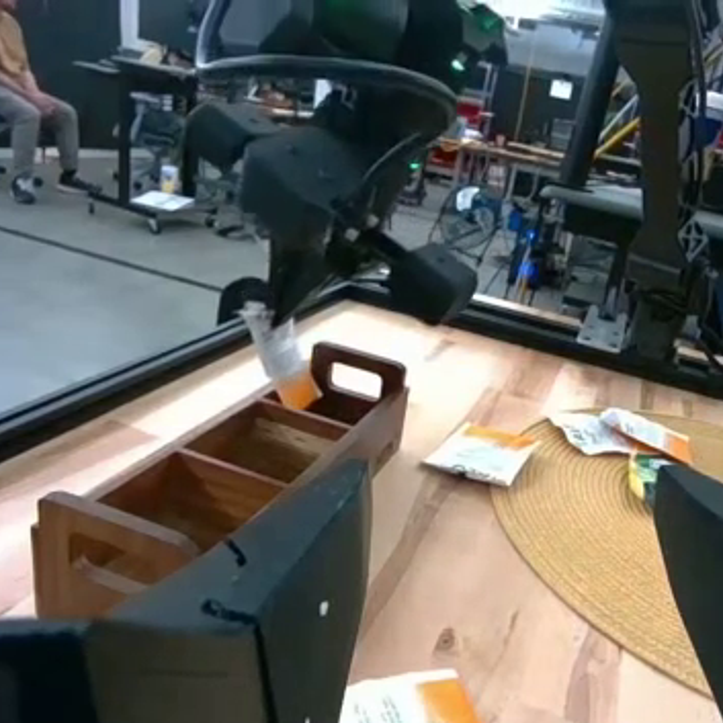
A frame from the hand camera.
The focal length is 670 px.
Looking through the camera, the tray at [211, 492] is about 37 cm away.
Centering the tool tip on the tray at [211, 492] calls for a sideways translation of 15 cm left.
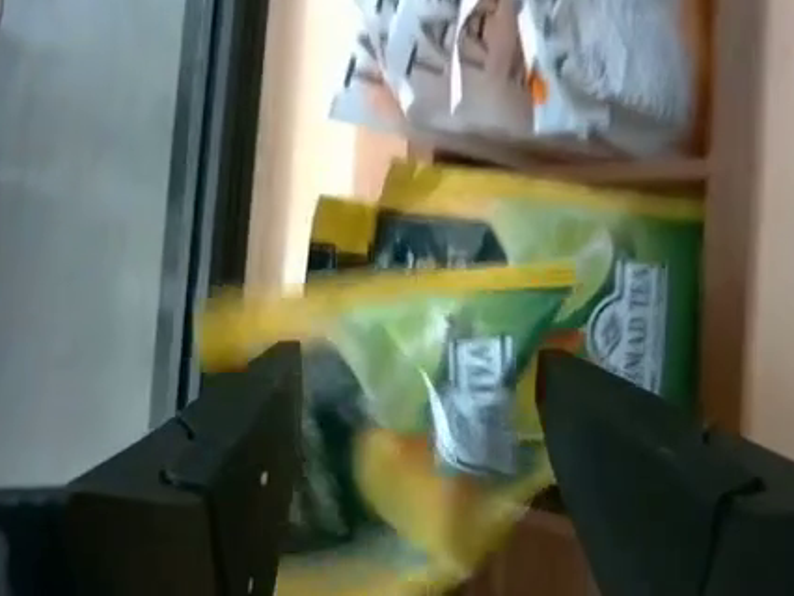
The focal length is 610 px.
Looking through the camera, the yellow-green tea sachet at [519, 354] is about 13 cm away.
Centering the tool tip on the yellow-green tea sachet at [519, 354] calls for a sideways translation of 2 cm right.
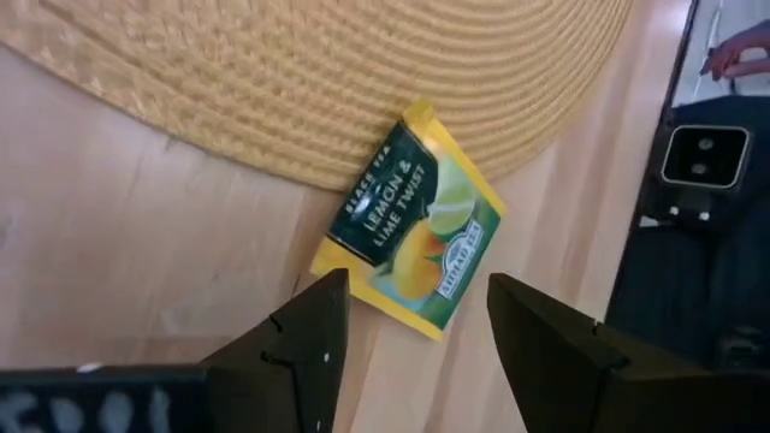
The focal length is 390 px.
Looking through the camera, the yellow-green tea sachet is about 13 cm away.
